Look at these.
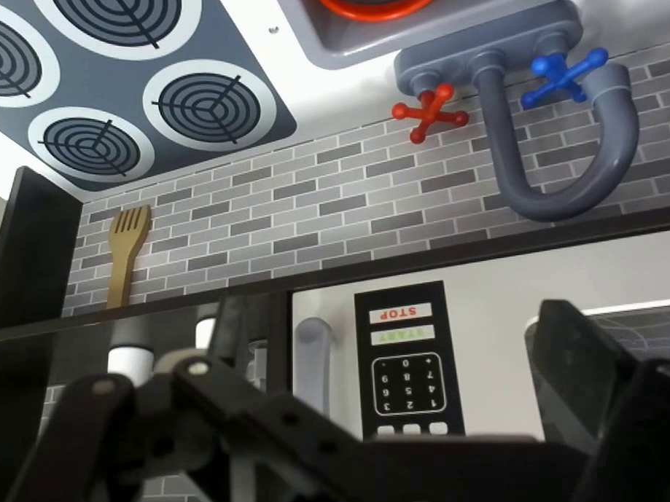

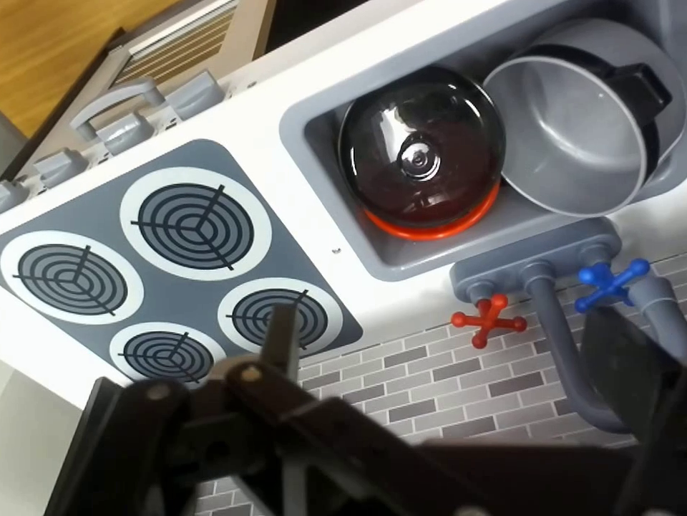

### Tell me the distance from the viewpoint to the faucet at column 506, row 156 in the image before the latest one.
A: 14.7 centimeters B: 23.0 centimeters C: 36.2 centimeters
C

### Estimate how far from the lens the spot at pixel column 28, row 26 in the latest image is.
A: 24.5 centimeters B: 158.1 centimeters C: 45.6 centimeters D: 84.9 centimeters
D

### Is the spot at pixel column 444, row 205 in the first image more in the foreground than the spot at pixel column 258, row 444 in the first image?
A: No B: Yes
A

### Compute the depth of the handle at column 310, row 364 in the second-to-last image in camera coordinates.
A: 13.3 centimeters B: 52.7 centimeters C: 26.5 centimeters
C

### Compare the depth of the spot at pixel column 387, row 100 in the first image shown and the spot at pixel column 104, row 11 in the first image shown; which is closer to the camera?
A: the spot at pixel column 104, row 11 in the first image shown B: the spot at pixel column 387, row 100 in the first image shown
A

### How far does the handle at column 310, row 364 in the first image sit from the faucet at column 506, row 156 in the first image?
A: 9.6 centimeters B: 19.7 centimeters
B

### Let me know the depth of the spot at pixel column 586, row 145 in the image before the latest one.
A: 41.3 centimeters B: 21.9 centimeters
A

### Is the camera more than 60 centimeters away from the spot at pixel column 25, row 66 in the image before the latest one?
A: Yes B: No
B

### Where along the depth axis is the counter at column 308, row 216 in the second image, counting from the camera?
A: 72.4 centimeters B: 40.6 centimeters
B

